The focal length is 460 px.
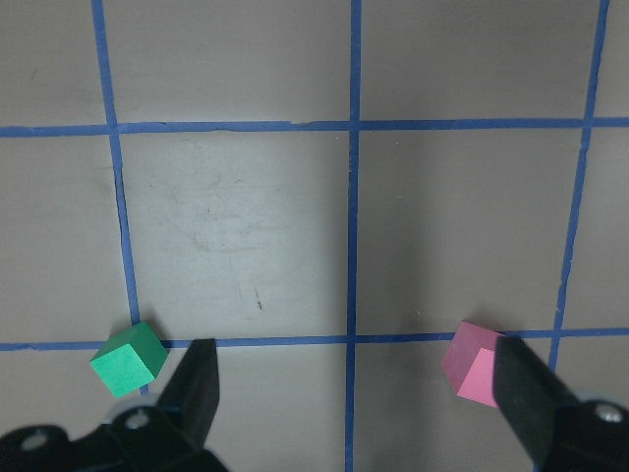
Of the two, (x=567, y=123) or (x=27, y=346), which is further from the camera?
(x=27, y=346)

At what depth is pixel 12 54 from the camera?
42.9 centimetres

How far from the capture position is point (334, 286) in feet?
1.665

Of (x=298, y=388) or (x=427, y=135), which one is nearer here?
(x=427, y=135)

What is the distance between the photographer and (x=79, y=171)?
462mm

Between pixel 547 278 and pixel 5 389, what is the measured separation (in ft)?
2.070

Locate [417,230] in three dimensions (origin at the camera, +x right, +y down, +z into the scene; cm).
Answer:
(10.1, -0.4, 49.4)

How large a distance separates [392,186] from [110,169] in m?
0.287

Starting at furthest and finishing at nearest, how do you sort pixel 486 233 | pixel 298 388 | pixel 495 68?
1. pixel 298 388
2. pixel 486 233
3. pixel 495 68

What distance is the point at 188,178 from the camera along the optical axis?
18.44 inches

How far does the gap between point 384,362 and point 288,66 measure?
1.119ft

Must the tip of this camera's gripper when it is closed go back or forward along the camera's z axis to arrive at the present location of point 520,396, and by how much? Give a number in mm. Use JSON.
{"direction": "back", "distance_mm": 35}

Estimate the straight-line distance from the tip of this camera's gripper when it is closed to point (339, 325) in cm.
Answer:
36.8

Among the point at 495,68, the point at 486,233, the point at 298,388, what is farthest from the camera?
the point at 298,388

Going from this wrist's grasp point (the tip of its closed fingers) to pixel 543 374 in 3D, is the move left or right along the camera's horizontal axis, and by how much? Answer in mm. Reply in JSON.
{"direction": "right", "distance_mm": 45}

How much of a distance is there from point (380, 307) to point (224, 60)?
0.304 m

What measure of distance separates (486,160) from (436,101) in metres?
0.082

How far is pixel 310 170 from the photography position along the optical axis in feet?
1.546

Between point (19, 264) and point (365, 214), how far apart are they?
37.0 centimetres

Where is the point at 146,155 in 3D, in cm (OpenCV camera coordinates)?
(-17.6, -7.9, 46.0)

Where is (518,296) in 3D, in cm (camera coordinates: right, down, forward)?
(22.1, 7.0, 51.9)

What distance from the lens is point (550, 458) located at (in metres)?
0.081

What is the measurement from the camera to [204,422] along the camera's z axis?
12.9 centimetres

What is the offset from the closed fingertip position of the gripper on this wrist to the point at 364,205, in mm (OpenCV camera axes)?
(32, -70, 324)

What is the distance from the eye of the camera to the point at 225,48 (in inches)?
17.16

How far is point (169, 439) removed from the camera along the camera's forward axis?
0.304 ft
